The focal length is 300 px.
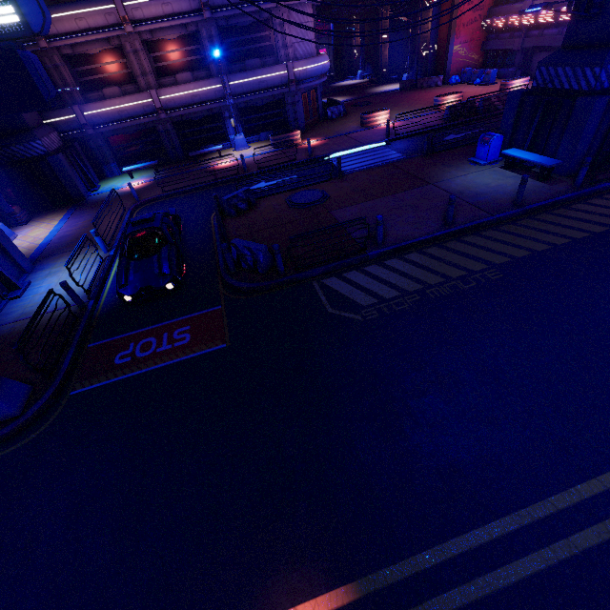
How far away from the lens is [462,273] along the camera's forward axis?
30.3 feet

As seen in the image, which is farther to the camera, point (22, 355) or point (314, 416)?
point (22, 355)

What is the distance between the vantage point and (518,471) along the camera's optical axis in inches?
203

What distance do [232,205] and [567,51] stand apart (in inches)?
582

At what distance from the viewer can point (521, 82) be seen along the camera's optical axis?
24.9m

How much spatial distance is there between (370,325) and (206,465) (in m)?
5.02

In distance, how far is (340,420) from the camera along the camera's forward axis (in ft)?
20.7

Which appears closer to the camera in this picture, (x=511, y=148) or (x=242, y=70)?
(x=511, y=148)

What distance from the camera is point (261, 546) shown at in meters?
4.91

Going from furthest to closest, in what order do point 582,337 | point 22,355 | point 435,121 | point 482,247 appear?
1. point 435,121
2. point 482,247
3. point 22,355
4. point 582,337

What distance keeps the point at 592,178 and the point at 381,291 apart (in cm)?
997

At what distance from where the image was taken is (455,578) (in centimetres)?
431

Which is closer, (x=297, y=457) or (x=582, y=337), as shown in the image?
(x=297, y=457)

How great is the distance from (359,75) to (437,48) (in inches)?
650

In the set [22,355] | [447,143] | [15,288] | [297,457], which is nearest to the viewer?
[297,457]

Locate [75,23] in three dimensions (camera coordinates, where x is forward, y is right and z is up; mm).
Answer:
(18047, -13563, 16665)

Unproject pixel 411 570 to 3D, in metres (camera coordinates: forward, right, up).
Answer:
(4.44, 1.55, -3.86)

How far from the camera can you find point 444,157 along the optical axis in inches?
639

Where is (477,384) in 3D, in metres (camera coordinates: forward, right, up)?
(6.46, 3.64, -1.69)

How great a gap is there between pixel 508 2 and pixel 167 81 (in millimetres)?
31544

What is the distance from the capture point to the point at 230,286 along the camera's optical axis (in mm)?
10477

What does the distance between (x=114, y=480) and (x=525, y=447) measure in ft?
25.5

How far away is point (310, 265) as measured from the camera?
10336mm
